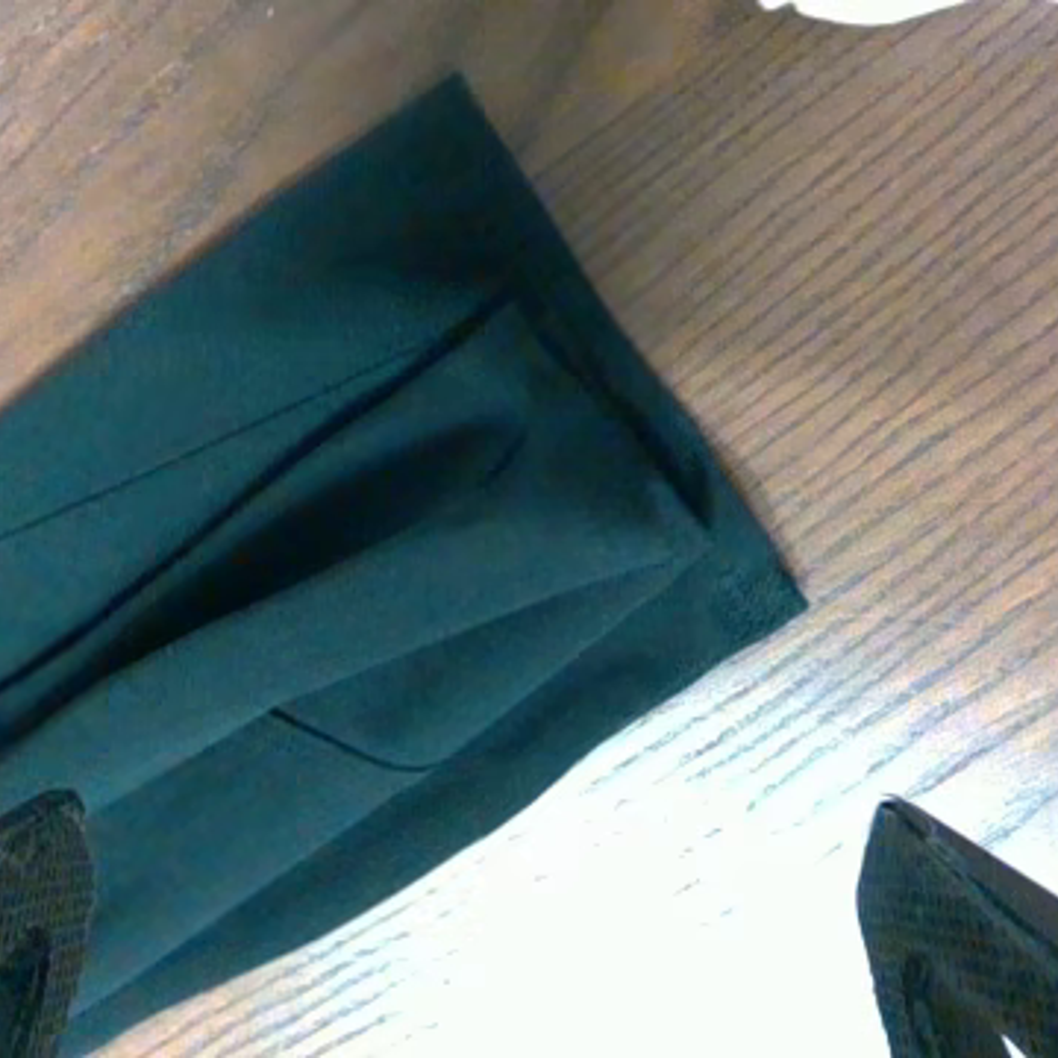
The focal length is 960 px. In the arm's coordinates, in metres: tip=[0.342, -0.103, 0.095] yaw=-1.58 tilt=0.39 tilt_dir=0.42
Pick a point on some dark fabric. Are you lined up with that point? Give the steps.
Dark fabric: pixel (339, 548)
Where the gripper would land: (564, 654)
Error right in the image ≈ -0.049 m
Error up in the image ≈ 0.022 m
Image right, in the arm's axes = (cos(yaw), sin(yaw)) = (cos(-1.58), sin(-1.58)) = (-0.009, -1.000)
Image up, in the arm's axes = (-sin(yaw), cos(yaw)) = (1.000, -0.009)
Move = error right × image right + error up × image up = -0.049 × (-0.009, -1.000) + 0.022 × (1.000, -0.009) = (0.022, 0.049) m
New position = tip + move = (0.342, -0.103) + (0.022, 0.049) = (0.364, -0.054) m
Length of the move = √(0.022² + 0.049²) = 0.054 m
Lined up (within 0.02 m)? 0.054 ≥ 0.02, so no
